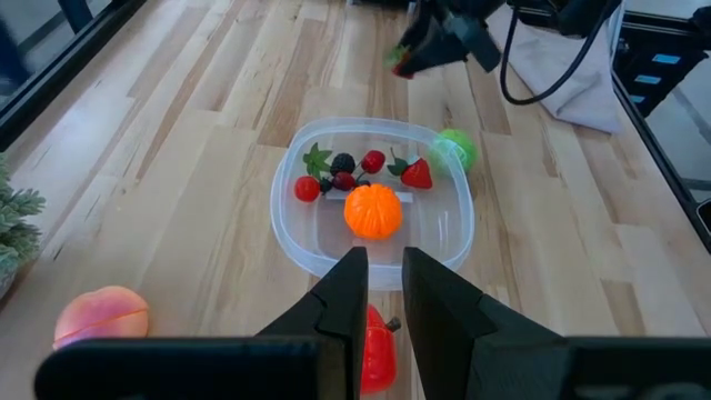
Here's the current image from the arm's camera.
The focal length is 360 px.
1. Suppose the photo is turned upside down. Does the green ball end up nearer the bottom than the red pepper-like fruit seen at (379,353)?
Yes
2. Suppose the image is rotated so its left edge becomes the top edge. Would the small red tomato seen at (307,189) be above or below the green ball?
Above
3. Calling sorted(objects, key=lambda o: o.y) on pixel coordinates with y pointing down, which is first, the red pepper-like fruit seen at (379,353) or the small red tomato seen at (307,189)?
The small red tomato
